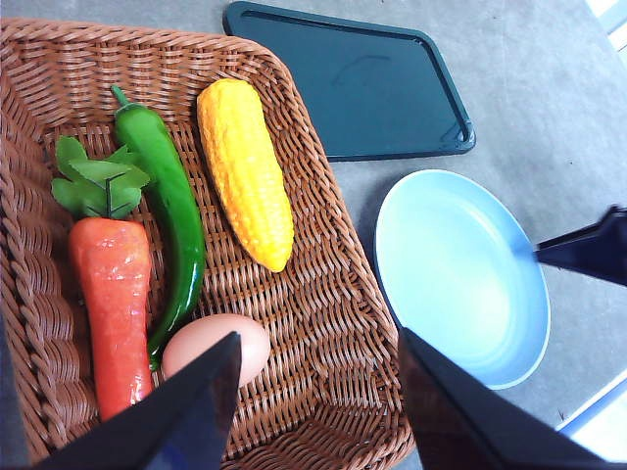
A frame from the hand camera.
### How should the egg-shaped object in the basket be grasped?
Gently, with light, even pressure.

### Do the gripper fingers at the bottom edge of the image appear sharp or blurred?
They appear blurred.

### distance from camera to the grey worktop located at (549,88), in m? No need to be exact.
0.68 metres

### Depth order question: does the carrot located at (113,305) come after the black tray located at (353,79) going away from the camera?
no

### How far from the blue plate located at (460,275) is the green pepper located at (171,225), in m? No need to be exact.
0.28 metres

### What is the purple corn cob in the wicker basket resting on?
The corn is yellow, not purple; it rests on the basket's woven base.

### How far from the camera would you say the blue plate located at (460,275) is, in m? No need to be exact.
0.43 metres

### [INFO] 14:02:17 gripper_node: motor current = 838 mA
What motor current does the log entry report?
The log entry reports a motor current of 838 mA.

